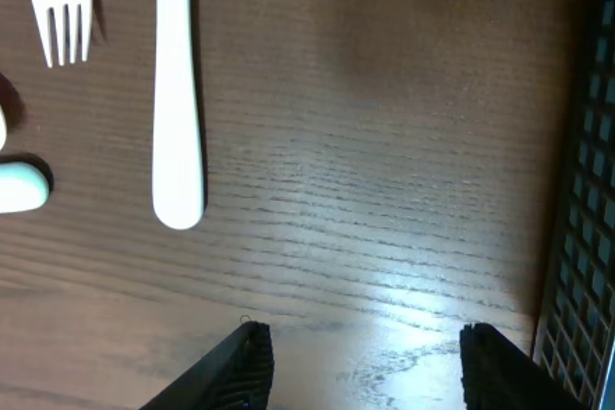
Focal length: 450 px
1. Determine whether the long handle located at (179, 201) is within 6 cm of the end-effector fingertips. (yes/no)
No
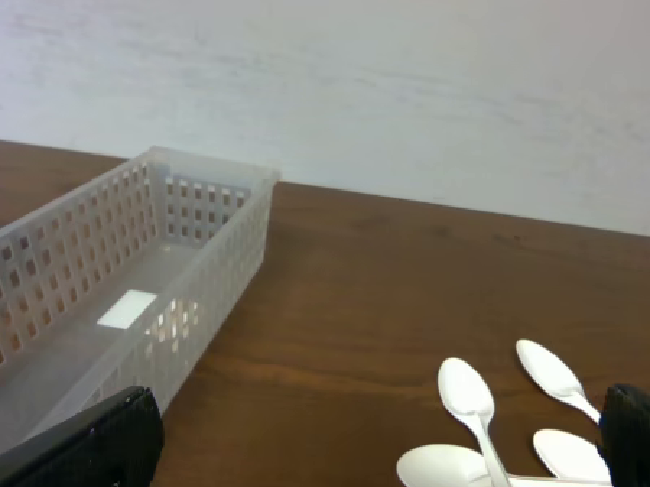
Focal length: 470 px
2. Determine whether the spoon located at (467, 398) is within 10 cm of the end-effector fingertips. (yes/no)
No
